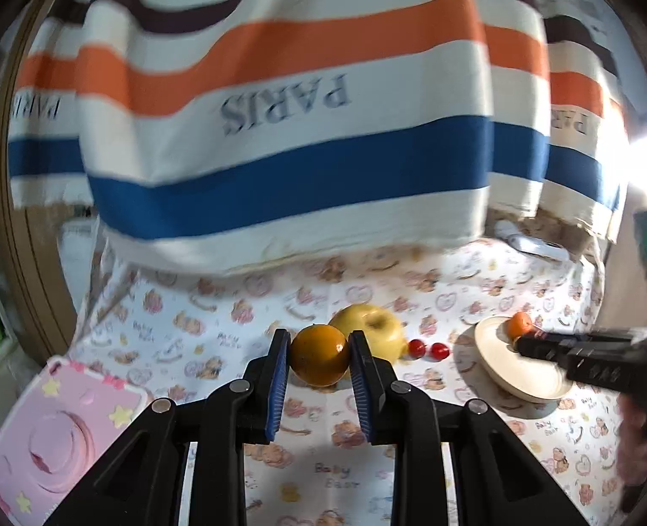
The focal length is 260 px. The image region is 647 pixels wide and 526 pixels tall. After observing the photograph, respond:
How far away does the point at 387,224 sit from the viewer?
0.776 feet

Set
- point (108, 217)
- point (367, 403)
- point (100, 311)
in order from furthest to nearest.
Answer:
1. point (100, 311)
2. point (108, 217)
3. point (367, 403)

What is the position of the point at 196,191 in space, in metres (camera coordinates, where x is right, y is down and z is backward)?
(-0.122, -0.070, -0.225)

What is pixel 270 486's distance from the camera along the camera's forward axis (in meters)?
0.148

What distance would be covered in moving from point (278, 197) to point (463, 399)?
300 millimetres

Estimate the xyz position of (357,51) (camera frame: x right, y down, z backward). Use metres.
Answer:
(0.034, -0.205, -0.190)

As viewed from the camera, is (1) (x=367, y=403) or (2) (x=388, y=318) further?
(2) (x=388, y=318)

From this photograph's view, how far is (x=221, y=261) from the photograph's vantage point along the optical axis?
0.776 ft

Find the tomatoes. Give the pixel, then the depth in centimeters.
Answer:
[439, 351], 30.3 centimeters

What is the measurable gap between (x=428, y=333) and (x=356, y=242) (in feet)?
0.667

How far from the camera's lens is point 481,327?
344mm

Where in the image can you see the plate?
(500, 368)

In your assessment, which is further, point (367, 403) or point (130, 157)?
point (130, 157)

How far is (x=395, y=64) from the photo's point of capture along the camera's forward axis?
18.7 cm

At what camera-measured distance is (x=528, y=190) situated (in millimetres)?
231

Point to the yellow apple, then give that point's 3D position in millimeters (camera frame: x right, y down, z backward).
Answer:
(372, 325), at (51, 65, -264)

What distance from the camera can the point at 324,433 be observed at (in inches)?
8.06

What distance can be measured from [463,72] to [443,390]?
0.331 meters

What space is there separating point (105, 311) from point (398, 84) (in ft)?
1.534

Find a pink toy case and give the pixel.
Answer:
(49, 432)

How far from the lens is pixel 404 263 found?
1.044 feet
